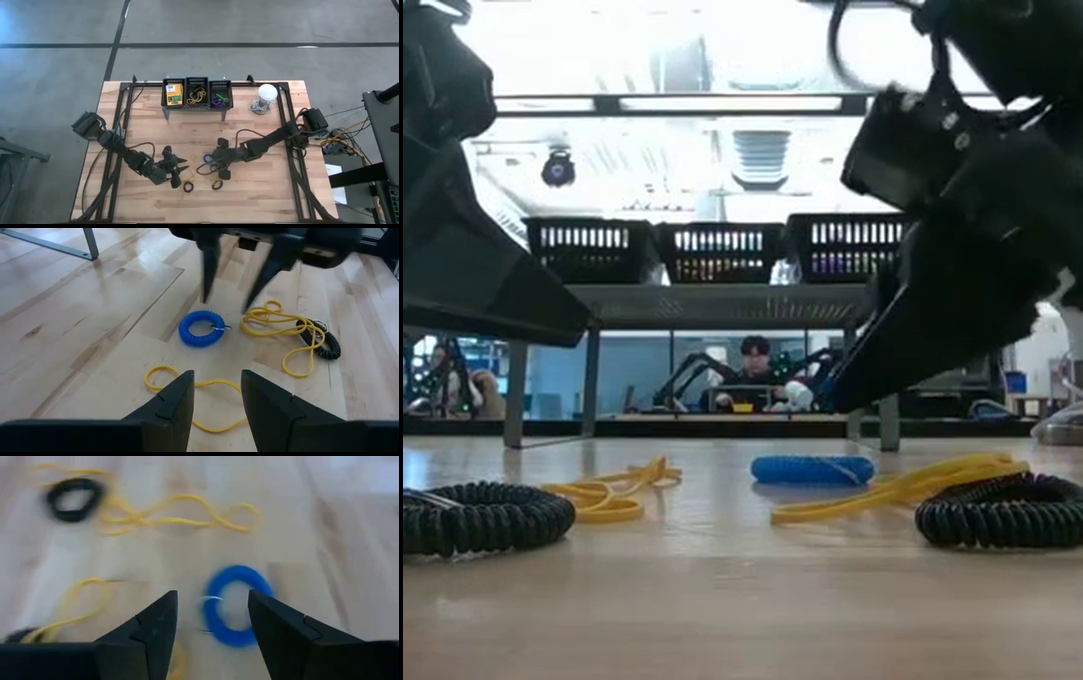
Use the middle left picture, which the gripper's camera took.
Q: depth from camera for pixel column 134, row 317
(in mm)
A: 235 mm
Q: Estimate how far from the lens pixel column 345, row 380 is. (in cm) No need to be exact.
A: 20 cm
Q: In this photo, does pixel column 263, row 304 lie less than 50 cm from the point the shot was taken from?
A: Yep
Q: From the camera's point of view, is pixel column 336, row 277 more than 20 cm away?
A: Yep
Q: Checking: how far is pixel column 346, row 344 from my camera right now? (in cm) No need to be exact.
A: 24 cm
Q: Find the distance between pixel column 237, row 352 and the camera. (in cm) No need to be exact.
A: 21 cm
